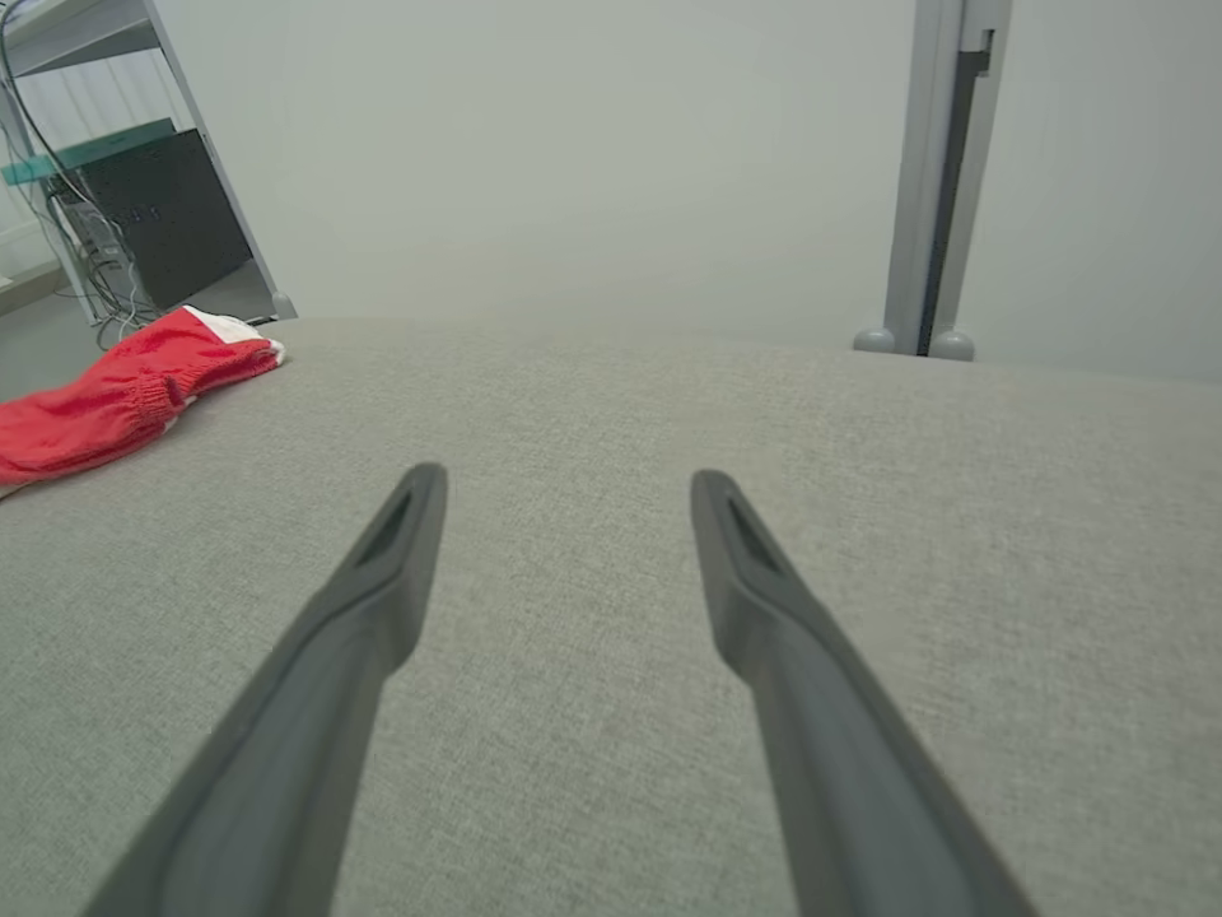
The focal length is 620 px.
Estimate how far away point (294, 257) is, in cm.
101.8
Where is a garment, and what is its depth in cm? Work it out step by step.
Position in the image: (108, 403)
Opposite edges: (86, 369), (132, 452)
Span in the image = sqrt((132 - 86)^2 + (452 - 369)^2) = 95 px
Physical span: about 6.2 cm
Depth = focal length * physical span / span in the image = 620 * 6.2 / 95 = 40.5 cm
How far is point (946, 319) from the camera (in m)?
0.587
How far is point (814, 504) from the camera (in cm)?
25.6
